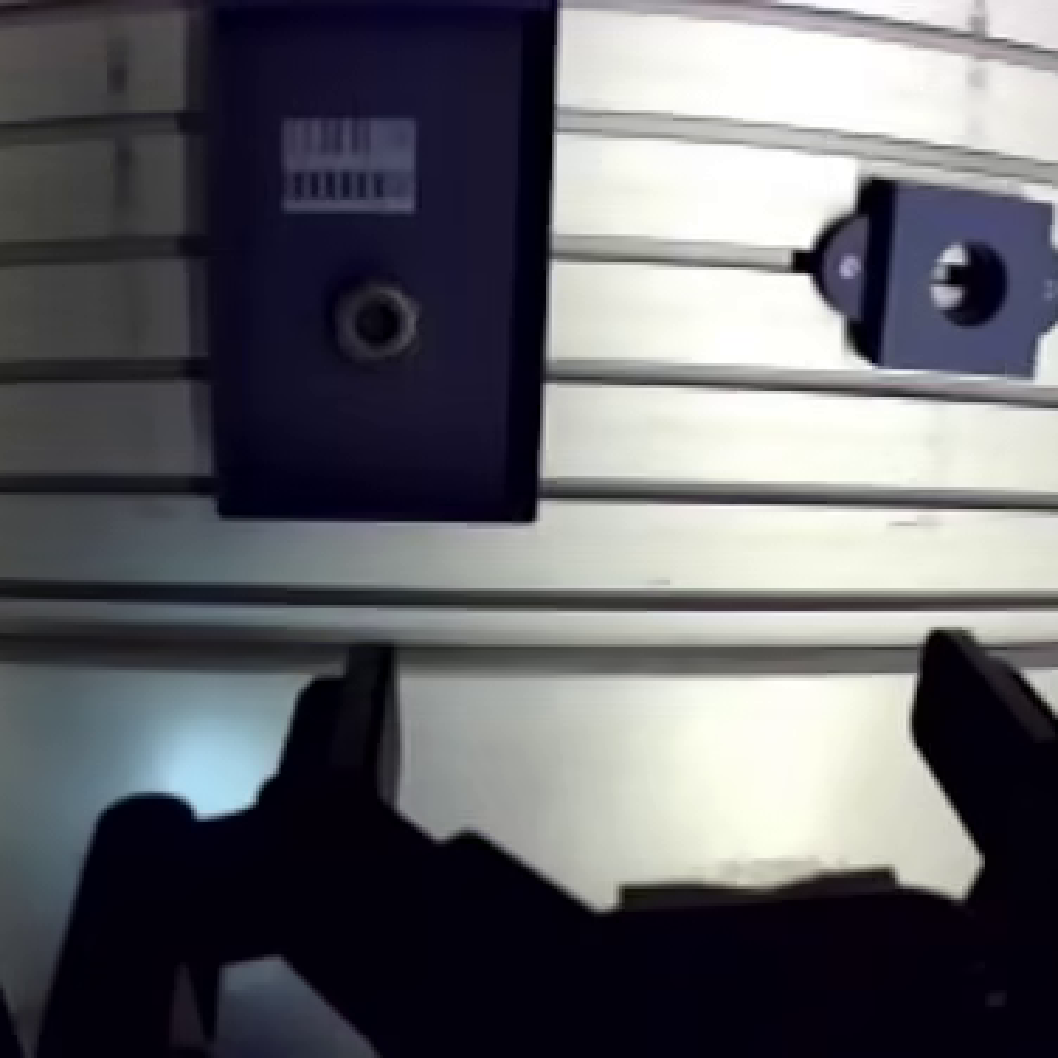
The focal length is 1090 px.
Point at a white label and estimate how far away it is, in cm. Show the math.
Location: (344, 153)
Edges: (285, 166), (415, 166)
Span in the image = 415 - 285 = 130 px
Real span: about 4.9 cm
Distance from the camera = focal length * real span / span in the image = 1090 * 4.9 / 130 = 41.1 cm
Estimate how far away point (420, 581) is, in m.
0.461
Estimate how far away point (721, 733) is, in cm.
48.4
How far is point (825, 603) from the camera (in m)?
0.474
